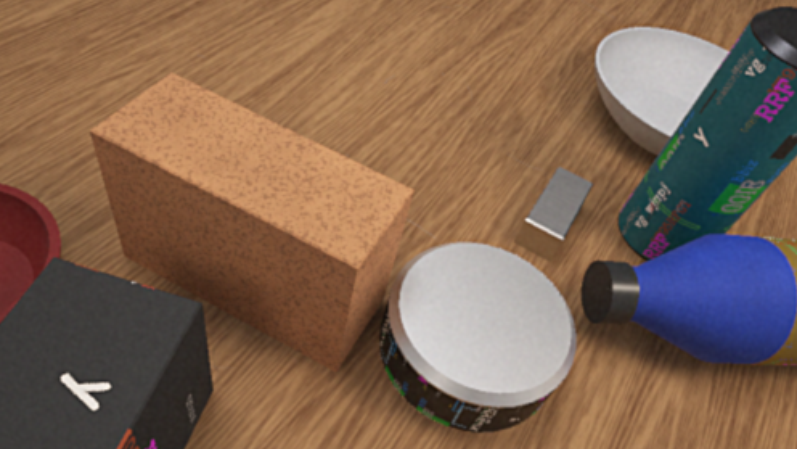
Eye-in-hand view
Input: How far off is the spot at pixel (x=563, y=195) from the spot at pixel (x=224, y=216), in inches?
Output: Around 7.7 in
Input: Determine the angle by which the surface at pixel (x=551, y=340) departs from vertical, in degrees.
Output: Around 90 degrees
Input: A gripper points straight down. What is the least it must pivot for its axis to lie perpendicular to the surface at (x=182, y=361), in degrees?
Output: Around 90 degrees
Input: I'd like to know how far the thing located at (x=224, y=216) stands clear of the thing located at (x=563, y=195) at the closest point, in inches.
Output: Around 3.4 in
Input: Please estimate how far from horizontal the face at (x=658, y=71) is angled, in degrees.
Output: Around 42 degrees
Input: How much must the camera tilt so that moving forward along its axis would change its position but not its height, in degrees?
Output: Around 47 degrees
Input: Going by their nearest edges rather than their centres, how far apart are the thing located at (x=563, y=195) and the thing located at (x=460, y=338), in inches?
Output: Around 1.5 in
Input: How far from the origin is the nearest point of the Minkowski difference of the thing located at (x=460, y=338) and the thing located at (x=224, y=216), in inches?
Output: Around 0.2 in
